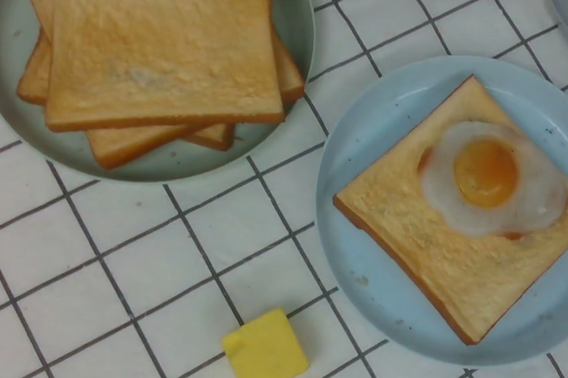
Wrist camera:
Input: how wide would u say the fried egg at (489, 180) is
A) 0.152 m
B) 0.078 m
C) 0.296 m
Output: B) 0.078 m
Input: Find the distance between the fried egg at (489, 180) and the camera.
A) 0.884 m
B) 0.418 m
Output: B) 0.418 m
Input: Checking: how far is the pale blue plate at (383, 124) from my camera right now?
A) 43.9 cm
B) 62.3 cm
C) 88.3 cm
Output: A) 43.9 cm
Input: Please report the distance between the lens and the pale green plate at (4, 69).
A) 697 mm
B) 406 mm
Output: B) 406 mm
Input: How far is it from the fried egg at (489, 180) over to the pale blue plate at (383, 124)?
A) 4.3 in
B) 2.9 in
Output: B) 2.9 in
